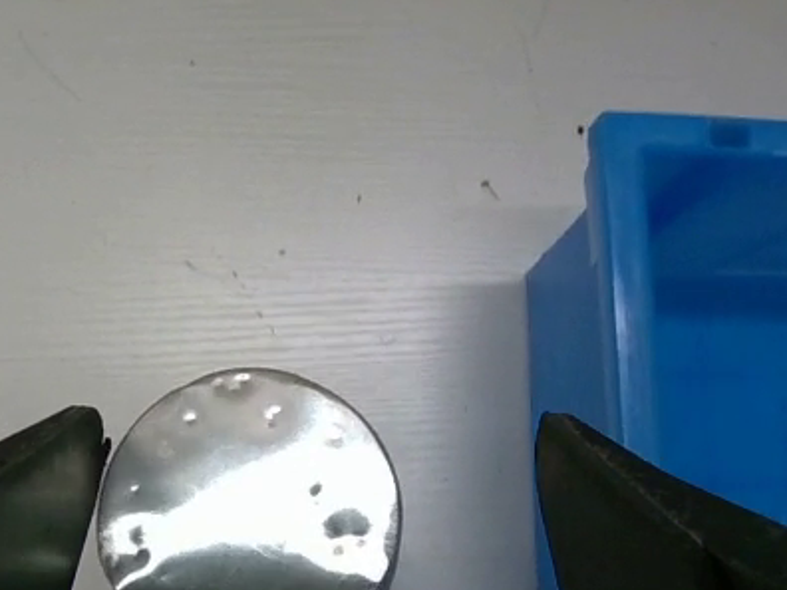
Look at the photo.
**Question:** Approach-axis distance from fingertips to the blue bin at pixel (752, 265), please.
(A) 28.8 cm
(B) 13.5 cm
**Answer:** B

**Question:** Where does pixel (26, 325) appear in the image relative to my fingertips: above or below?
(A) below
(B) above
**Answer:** B

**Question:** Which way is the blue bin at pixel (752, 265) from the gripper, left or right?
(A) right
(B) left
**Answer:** A

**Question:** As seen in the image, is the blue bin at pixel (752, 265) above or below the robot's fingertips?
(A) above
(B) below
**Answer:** A

